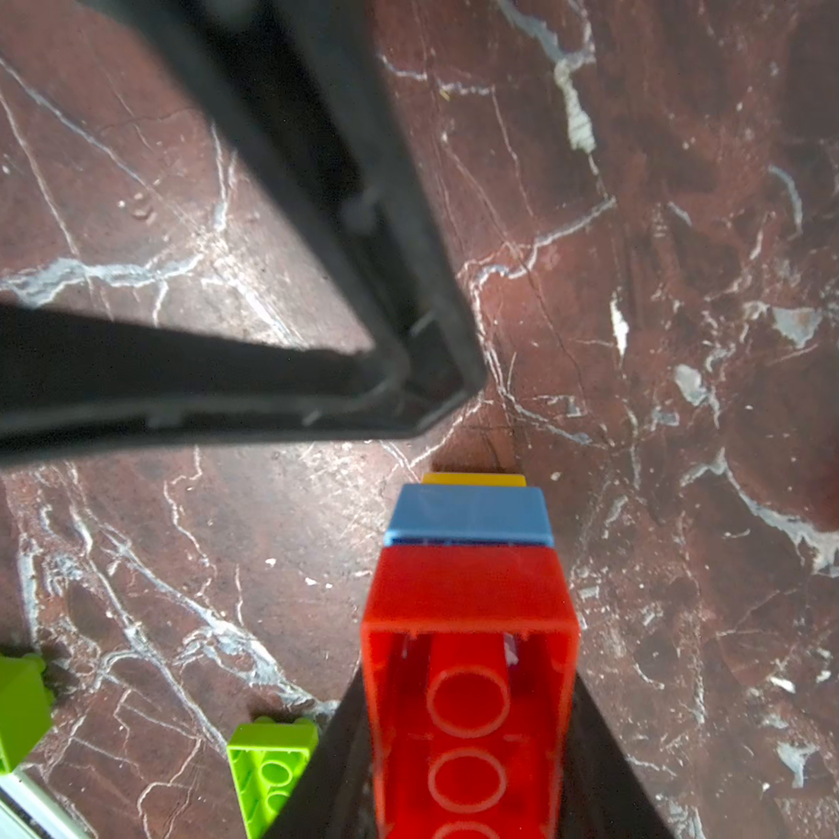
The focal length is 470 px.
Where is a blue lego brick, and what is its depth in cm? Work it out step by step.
Location: (444, 514)
Edges: (393, 514), (547, 515)
Apparent size = √((547 - 393)² + (515 - 514)²) = 154 px
Actual size ≈ 3.0 cm
Depth = focal length · actual size / apparent size = 470 · 3.0 / 154 = 9.2 cm
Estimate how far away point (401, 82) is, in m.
0.120
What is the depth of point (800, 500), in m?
0.151
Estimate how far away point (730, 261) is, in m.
0.130
